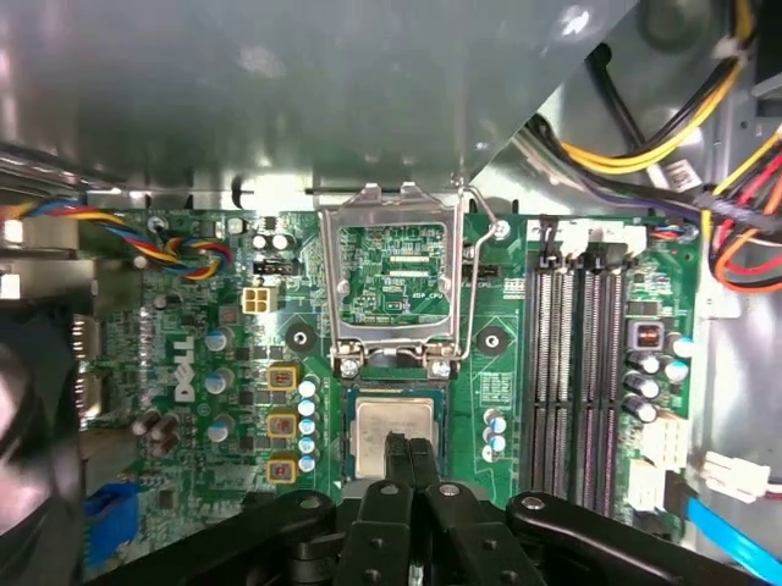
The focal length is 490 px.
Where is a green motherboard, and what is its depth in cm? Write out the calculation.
Location: (224, 353)
Endpoints: (103, 385), (687, 393)
Apparent span = √((687 − 103)² + (393 − 385)²) = 584 px
Physical span ≈ 23.5 cm
Distance = focal length × physical span ÷ apparent span = 490 × 23.5 ÷ 584 = 19.7 cm
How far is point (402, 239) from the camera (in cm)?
18.8
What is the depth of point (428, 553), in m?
0.104
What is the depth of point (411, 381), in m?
0.190
